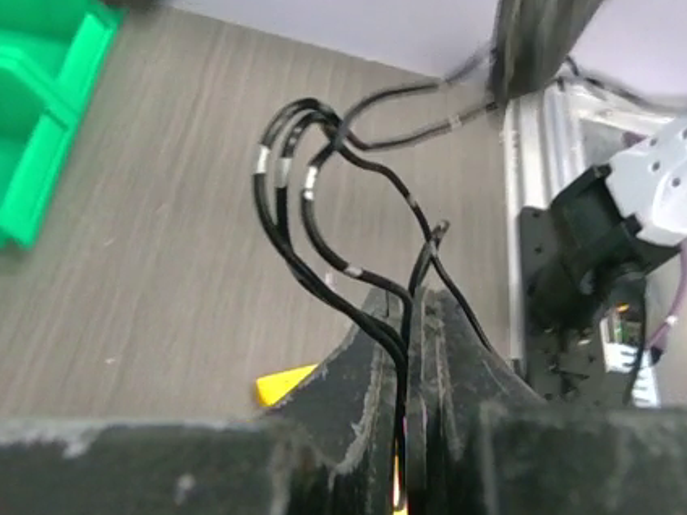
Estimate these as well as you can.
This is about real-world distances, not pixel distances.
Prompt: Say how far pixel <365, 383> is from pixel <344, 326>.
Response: 45.2cm

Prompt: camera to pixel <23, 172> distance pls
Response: 50.6cm

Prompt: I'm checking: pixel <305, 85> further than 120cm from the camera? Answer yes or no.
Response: no

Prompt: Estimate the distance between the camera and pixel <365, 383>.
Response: 9.4cm

